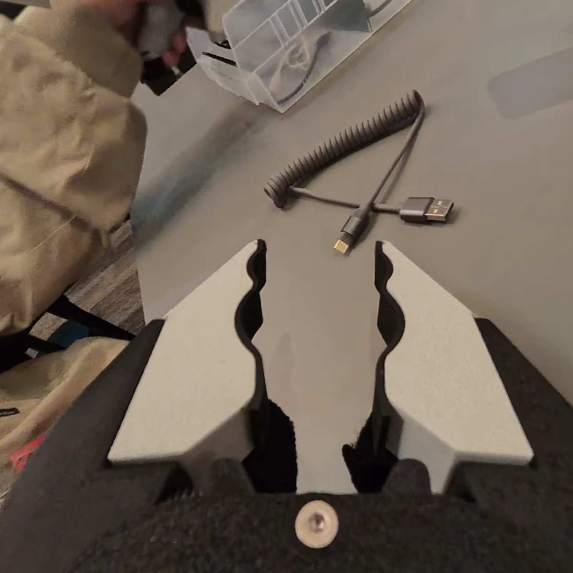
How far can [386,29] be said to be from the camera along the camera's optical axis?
1.193 ft

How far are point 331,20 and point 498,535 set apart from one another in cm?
42.5

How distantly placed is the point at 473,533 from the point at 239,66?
0.38m

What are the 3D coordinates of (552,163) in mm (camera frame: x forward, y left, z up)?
(175, -145, 67)

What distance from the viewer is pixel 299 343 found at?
20.8 centimetres

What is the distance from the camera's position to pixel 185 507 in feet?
0.18

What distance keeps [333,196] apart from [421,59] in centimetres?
16.0

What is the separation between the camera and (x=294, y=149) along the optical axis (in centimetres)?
33.0

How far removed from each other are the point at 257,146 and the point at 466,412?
0.36 meters

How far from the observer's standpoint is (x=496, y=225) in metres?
0.17

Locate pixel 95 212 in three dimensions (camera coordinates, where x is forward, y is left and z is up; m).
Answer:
(0.356, 0.175, 0.072)

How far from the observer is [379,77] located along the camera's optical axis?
1.044 ft

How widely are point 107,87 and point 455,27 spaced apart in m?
0.32

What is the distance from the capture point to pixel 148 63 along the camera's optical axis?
0.41m

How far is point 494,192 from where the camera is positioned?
187mm

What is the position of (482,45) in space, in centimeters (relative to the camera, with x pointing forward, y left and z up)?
(26.0, -15.7, 19.2)

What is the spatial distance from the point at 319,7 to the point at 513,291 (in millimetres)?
333

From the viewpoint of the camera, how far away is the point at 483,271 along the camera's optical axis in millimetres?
167
